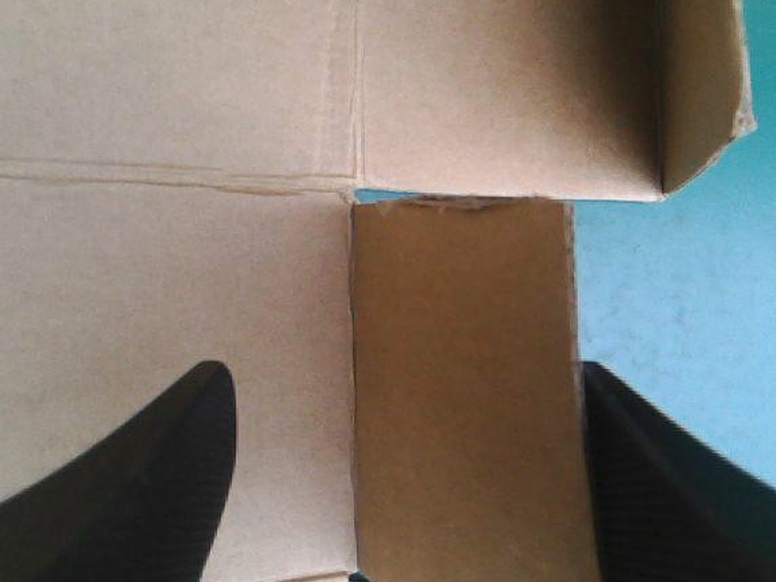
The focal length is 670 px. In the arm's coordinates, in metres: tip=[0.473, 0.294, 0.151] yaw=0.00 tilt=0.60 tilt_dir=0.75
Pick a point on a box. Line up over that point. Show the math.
Box: pixel (178, 109)
Where the gripper would land: (290, 359)
Error right in the picture ≈ -0.030 m
Error up in the picture ≈ 0.064 m
Picture right, in the arm's axes = (cos(yaw), sin(yaw)) = (cos(0.00), sin(0.00)) = (1.000, 0.000)
Picture up, in the arm's axes = (-sin(yaw), cos(yaw)) = (0.000, 1.000)
Move = error right * picture right + error up * picture up = -0.030 * (1.000, 0.000) + 0.064 * (0.000, 1.000) = (-0.030, 0.064) m
Target = tip + move = (0.473, 0.294) + (-0.030, 0.064) = (0.443, 0.358) m
Length of the move = sqrt((-0.030)^2 + 0.064^2) = 0.071 m
Lined up before the move (within 0.02 m)? 0.071 >= 0.02, so no
